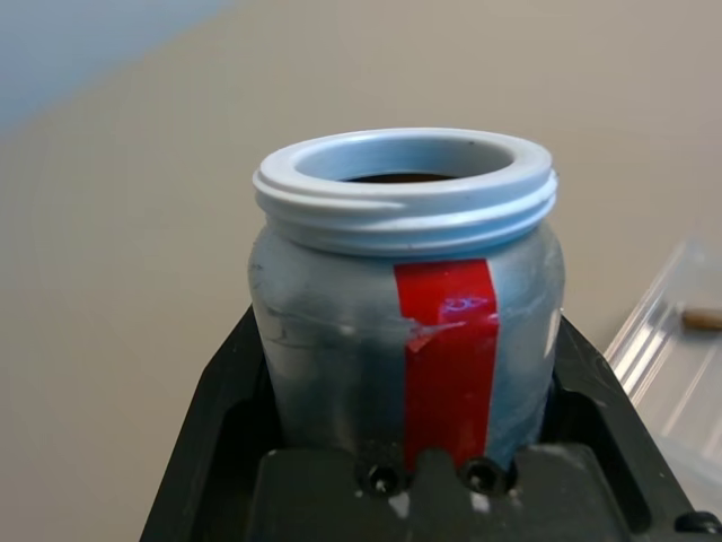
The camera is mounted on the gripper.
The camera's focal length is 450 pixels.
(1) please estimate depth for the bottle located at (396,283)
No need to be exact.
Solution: Looks like 6 cm.
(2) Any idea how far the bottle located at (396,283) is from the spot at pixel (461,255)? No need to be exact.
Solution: They're about 1 cm apart.
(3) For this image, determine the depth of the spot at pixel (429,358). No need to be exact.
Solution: It's 6 cm away.
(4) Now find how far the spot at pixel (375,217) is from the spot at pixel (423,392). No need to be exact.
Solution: The distance is about 3 cm.
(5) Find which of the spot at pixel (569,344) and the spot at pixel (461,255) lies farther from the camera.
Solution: I'd go with the spot at pixel (569,344).
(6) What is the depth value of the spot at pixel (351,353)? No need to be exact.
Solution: I'd estimate 7 cm.
